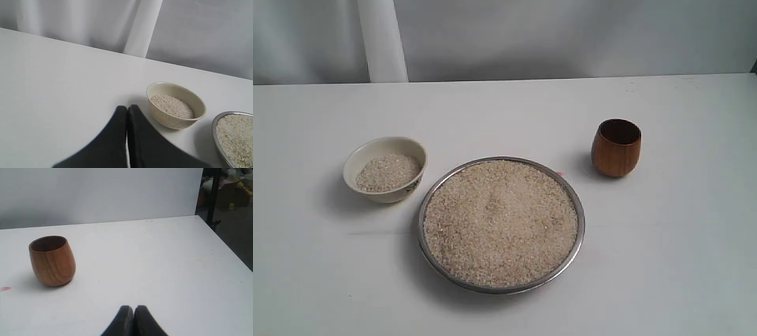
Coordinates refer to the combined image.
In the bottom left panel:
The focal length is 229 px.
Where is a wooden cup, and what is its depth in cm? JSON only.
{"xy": [52, 260], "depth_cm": 39.1}
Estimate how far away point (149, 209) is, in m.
0.688
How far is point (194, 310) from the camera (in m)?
0.374
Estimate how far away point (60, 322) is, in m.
0.360
